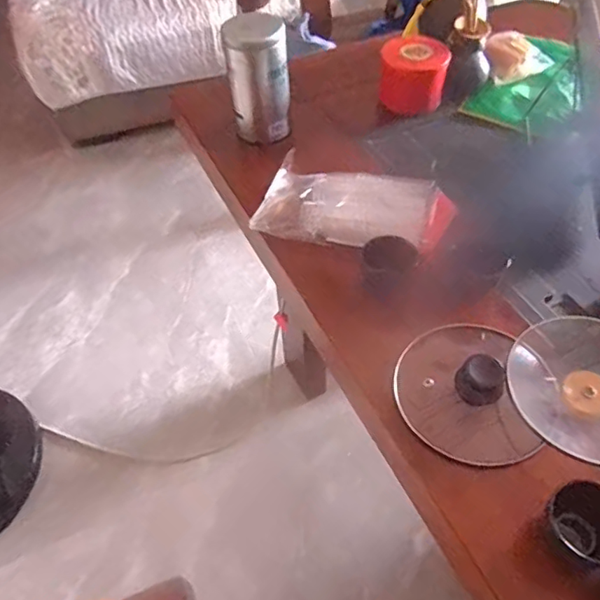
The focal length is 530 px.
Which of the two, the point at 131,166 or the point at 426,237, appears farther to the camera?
the point at 131,166

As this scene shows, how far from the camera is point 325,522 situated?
1110 mm

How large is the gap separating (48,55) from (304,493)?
1.521 metres

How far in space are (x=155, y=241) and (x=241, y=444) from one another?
750 mm

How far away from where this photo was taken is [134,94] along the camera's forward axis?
191.7 centimetres

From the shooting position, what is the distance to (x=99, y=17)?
178.0cm

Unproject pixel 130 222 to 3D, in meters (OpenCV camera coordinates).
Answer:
(-0.540, -0.244, 1.740)

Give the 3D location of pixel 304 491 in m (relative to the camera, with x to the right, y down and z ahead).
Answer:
(0.010, 0.411, 1.132)

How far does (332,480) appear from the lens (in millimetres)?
1135

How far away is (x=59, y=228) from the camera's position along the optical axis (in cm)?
170.9

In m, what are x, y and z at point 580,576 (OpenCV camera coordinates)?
(0.230, 0.227, 0.422)

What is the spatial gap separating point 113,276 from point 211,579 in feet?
2.910

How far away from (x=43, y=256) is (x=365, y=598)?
4.263 ft

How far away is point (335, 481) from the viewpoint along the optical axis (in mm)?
1134

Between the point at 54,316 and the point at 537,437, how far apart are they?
1364 millimetres

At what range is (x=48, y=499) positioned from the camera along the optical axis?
1192mm

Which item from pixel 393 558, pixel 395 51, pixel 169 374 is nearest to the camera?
pixel 395 51

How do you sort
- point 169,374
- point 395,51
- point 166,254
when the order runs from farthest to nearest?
point 166,254 > point 169,374 > point 395,51

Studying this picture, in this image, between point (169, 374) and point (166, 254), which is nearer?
point (169, 374)

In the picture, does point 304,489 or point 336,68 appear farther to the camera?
point 304,489

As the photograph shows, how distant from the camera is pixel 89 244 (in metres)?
1.655

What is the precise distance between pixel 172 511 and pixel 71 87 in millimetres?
1352

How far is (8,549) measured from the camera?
1.121 m
